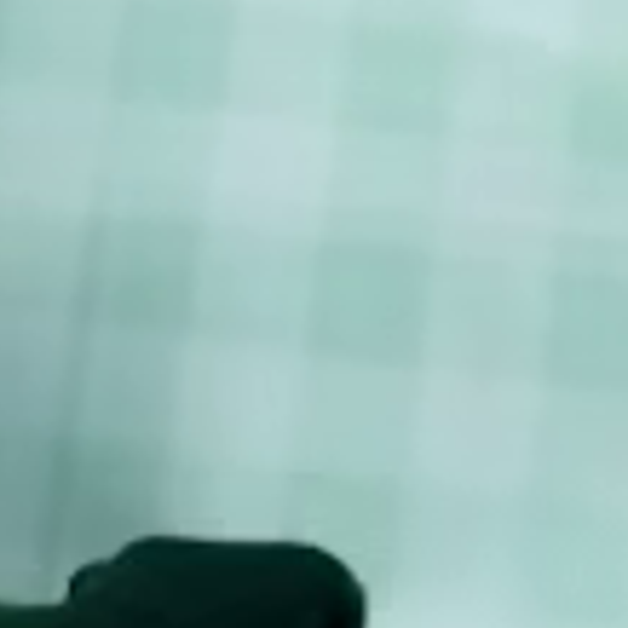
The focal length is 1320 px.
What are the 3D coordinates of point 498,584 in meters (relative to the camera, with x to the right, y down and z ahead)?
(0.062, 0.092, 0.448)

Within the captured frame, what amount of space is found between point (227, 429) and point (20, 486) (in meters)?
0.07

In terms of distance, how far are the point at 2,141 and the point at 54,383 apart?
91 millimetres

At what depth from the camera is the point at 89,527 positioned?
1.467 ft

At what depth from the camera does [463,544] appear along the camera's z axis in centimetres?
45.1

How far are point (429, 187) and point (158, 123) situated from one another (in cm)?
10.0

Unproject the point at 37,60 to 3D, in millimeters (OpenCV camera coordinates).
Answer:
(-101, -93, 487)

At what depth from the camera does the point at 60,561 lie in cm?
44.4

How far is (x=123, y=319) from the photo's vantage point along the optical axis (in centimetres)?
46.6

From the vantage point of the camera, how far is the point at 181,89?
0.49 metres

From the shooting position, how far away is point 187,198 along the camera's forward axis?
18.79 inches

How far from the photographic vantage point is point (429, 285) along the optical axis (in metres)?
0.47

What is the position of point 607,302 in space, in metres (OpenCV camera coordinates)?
(0.102, -0.003, 0.474)

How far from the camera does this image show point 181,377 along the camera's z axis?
0.46 metres

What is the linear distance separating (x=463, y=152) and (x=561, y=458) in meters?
0.11

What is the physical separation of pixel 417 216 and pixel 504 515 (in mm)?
110

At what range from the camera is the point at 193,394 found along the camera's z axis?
46.1cm

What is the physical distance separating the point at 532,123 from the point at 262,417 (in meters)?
0.14
